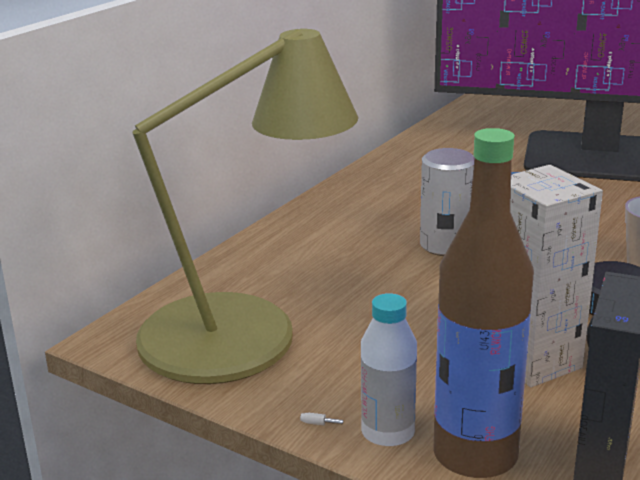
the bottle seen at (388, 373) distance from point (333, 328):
22 centimeters
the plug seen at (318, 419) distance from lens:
91 centimeters
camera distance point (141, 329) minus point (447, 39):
-43 centimeters
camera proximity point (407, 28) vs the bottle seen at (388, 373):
the bottle seen at (388, 373)
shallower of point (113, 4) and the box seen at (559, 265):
the box seen at (559, 265)
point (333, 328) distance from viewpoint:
107 centimeters
